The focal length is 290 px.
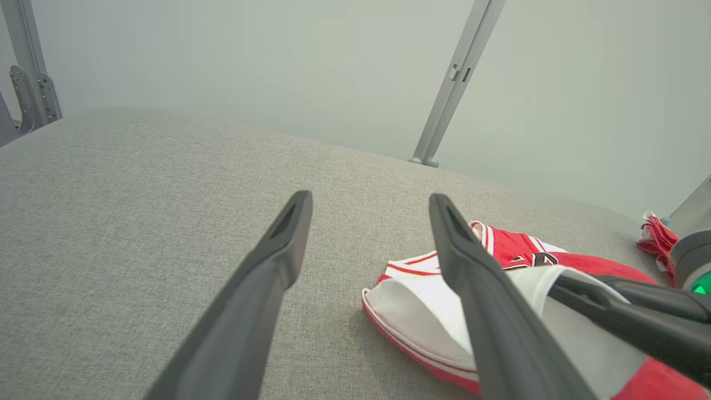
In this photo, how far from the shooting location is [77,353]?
0.17 metres

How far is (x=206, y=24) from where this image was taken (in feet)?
1.96

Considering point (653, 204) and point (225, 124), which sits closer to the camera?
point (225, 124)

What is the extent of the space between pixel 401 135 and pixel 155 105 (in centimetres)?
61.8

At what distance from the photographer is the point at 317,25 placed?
1.982ft

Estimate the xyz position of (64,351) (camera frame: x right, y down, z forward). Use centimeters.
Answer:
(-17.1, 8.9, 16.5)

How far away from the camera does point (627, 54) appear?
0.65 metres

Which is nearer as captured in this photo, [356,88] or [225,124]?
[225,124]

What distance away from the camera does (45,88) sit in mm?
659

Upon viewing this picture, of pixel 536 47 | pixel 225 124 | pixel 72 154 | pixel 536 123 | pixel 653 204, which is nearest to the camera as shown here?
pixel 72 154

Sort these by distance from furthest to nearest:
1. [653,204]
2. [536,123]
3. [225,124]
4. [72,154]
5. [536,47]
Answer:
1. [653,204]
2. [536,123]
3. [536,47]
4. [225,124]
5. [72,154]

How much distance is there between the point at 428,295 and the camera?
6.57 inches

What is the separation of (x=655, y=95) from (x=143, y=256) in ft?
3.65

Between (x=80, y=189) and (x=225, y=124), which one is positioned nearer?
(x=80, y=189)

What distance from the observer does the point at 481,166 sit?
83.1 centimetres

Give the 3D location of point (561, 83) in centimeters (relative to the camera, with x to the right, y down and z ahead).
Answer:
(51.2, -28.9, 69.2)

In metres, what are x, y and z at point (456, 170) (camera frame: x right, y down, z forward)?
(0.292, -0.087, 0.836)

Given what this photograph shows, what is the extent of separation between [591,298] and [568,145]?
851 millimetres

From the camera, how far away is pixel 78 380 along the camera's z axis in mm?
158

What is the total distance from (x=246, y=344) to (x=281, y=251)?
2.2 centimetres

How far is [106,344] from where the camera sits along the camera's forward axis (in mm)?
174

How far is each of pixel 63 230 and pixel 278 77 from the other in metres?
0.55

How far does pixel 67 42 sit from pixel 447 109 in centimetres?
90.1
